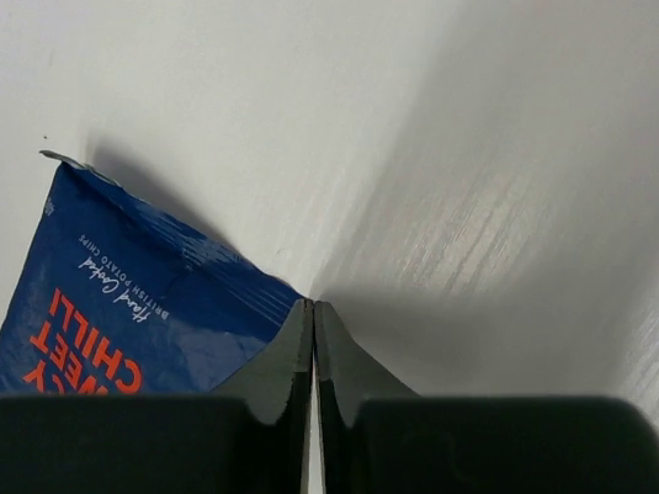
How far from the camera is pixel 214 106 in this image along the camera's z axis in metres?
0.169

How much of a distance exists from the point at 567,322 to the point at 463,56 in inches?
2.82

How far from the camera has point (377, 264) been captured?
0.459ft

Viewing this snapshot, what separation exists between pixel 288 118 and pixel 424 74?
45 mm

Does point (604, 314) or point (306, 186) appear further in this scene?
point (306, 186)

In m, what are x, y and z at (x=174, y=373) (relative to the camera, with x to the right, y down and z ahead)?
(-0.051, 0.042, 0.157)

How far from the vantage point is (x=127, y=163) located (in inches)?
7.60

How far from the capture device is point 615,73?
10.9cm

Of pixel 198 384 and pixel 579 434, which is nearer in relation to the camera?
pixel 579 434

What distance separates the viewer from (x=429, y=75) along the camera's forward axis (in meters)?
0.130

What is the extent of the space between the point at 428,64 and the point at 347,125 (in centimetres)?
2.8

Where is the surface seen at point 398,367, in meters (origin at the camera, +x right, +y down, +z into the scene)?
(0.020, 0.034, 0.138)

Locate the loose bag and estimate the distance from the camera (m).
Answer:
(128, 319), 0.166 m

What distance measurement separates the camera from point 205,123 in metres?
0.171

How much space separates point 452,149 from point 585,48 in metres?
0.037

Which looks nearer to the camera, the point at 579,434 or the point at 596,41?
the point at 579,434

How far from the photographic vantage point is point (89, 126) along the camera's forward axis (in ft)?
0.672

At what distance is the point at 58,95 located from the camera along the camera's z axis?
0.707 ft
